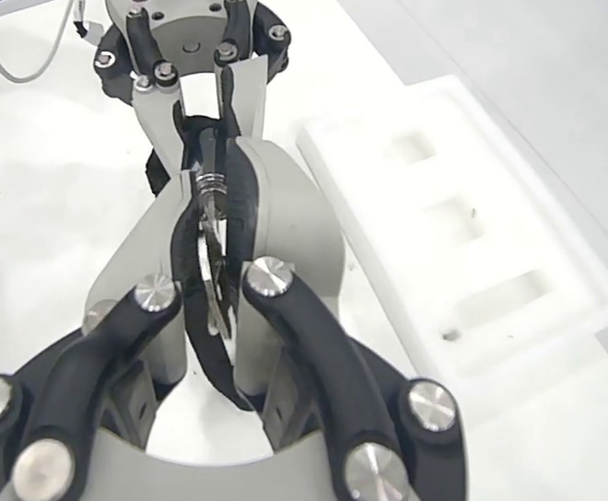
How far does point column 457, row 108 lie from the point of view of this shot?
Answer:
20.5 inches
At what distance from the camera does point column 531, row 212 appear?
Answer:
19.2 inches
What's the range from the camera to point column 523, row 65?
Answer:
54.8 inches
